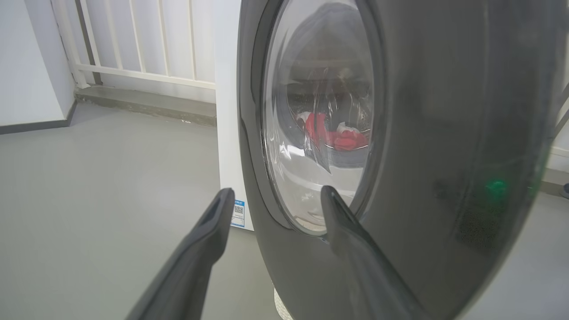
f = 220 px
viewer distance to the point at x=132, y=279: 18.8 in.
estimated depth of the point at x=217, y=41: 15.8 in.
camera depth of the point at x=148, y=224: 23.7 in.
